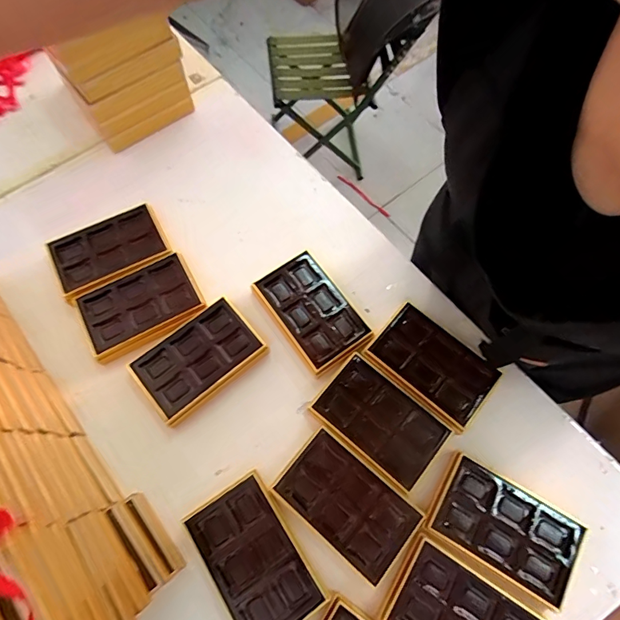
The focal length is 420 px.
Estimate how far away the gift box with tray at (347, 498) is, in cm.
52.2
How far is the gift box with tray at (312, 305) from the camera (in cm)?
61.1
